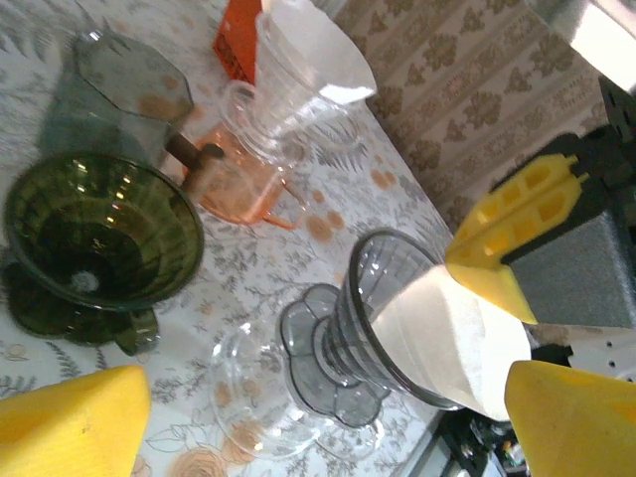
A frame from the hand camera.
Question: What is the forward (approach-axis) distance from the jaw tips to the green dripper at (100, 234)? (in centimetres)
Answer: ~17.2 centimetres

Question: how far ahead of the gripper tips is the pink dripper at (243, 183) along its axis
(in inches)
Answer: ~10.8 inches

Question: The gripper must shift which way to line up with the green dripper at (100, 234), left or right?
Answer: Left

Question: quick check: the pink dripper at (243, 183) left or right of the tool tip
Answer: Left

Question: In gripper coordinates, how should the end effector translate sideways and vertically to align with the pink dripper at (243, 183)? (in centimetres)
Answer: Left 7.4 centimetres, down 3.8 centimetres

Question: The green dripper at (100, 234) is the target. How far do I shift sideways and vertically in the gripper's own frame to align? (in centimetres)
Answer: Left 15.6 centimetres, down 4.1 centimetres

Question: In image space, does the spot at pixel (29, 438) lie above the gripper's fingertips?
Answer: No

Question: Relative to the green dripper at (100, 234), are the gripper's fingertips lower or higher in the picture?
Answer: Lower

